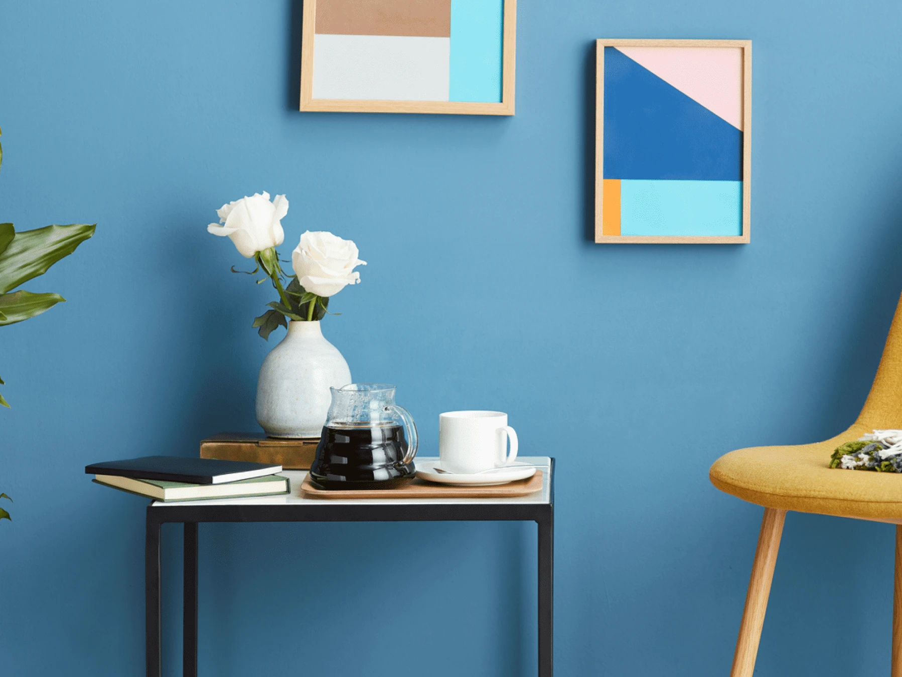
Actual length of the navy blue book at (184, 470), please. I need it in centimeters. 23 centimetres
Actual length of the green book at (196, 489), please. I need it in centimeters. 23 centimetres
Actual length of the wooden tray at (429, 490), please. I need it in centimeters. 28 centimetres
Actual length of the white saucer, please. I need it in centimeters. 14 centimetres
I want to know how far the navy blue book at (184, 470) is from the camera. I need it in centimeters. 124 centimetres
